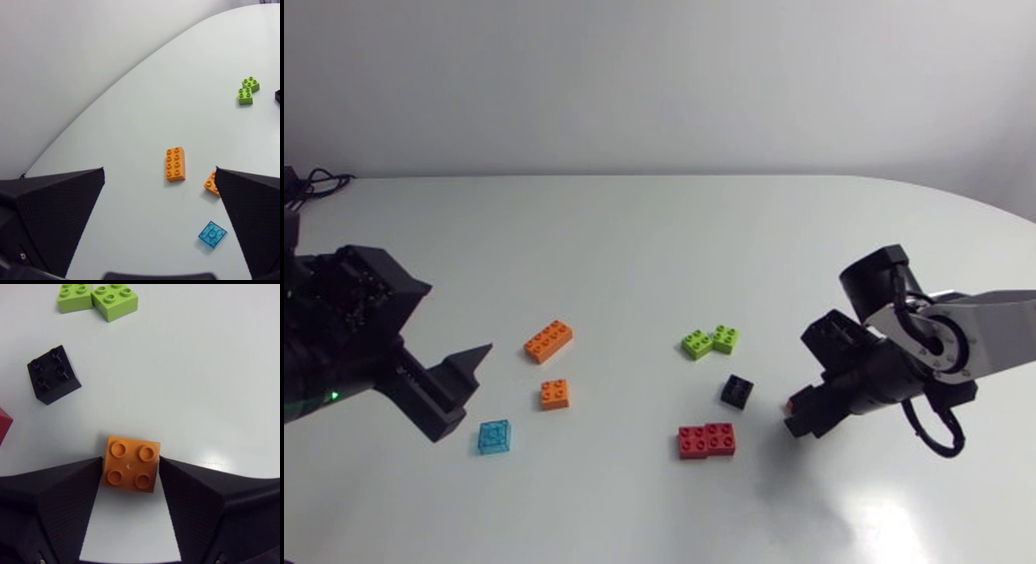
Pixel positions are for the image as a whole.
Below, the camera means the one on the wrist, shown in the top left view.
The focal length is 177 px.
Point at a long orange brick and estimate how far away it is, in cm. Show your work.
Pixel: (176, 162)
Edges: (175, 147), (175, 181)
Span in pixels = 181 - 147 = 34 px
True span ≈ 6.5 cm
Depth = focal length * true span / span in pixels = 177 * 6.5 / 34 = 33.8 cm
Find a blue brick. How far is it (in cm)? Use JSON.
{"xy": [212, 234], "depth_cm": 21.3}
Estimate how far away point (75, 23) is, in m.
0.52
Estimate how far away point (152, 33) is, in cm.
70.8
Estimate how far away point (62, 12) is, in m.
0.47
